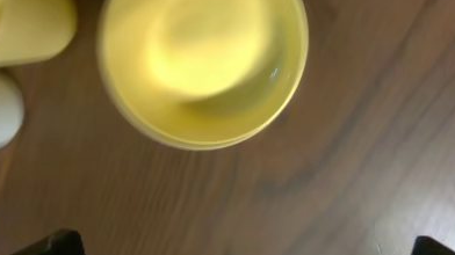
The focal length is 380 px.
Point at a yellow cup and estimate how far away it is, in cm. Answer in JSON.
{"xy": [202, 43], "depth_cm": 25.8}
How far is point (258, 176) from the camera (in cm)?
26.7
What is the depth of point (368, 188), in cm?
25.8
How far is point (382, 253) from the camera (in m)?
0.263
